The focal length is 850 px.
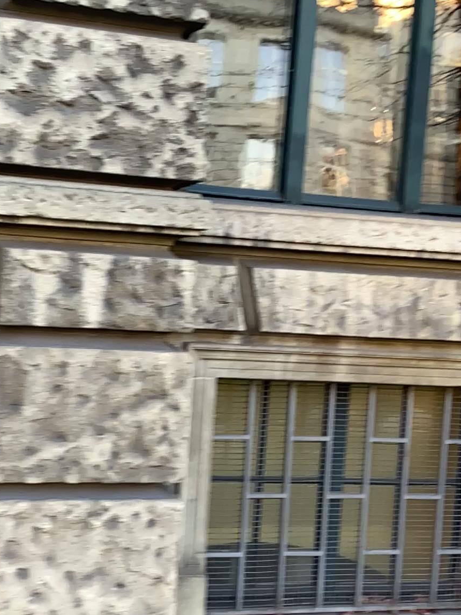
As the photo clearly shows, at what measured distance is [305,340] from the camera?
11.0 feet

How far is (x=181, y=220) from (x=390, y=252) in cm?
92

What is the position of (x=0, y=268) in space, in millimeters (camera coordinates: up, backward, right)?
(124, -2663, -727)

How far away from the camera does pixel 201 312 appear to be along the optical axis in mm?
3007

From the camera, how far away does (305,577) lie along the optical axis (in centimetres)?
362

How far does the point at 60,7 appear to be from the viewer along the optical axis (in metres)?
2.67

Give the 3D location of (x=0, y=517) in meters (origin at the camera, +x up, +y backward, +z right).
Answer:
(-0.68, -2.71, -0.74)

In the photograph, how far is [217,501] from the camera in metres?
3.46

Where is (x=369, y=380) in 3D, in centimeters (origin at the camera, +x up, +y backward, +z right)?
(-30, -356, 57)

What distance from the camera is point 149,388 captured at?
2819 millimetres

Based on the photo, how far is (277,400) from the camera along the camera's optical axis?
351cm

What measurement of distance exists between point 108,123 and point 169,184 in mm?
275

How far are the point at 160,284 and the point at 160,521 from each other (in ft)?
2.62

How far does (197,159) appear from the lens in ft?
9.34

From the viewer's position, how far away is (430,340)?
351cm
